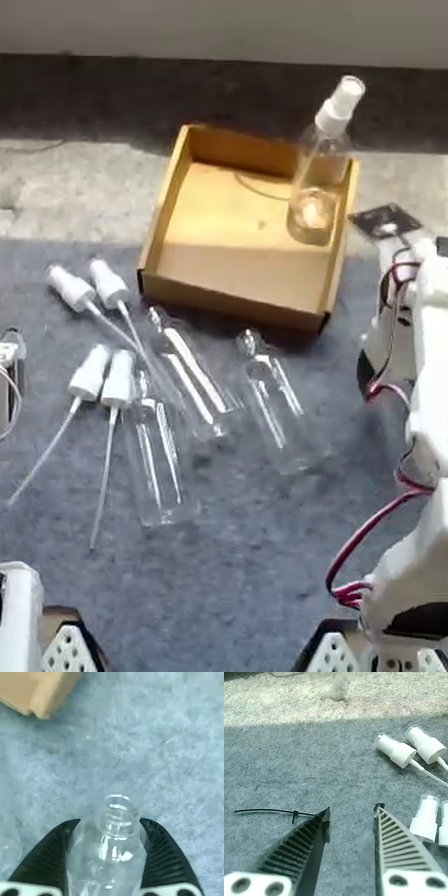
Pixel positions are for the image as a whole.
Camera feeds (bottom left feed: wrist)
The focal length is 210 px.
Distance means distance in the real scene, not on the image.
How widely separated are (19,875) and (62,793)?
72mm

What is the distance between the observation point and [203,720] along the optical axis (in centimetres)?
11.6

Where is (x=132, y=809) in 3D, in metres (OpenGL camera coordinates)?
(0.014, -0.018, -0.142)

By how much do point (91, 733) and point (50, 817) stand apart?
0.069 metres

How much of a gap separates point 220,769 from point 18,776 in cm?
12.9

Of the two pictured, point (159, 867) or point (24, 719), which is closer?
point (159, 867)

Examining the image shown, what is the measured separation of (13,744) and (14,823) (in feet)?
0.201

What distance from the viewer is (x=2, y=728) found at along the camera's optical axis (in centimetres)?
12.6

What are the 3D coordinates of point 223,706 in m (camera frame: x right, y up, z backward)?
(0.060, 0.041, -0.111)

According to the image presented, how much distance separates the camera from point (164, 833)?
0.351ft

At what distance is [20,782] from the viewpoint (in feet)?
0.466

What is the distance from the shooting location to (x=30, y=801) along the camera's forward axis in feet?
0.486

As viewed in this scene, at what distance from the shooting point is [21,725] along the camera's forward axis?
124mm

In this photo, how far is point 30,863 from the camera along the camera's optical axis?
8.4 cm

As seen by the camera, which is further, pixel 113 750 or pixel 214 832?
pixel 214 832

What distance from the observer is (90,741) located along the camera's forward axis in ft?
0.413
